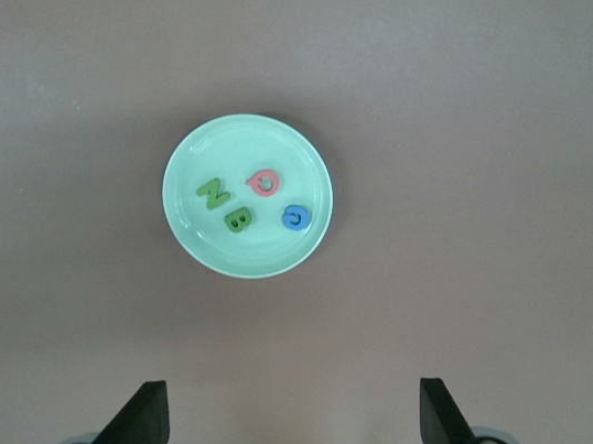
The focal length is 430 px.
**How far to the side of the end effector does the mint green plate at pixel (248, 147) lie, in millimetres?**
Looks like 72 mm to the left.

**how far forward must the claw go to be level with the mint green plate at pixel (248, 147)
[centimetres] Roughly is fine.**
Around 35 cm forward.

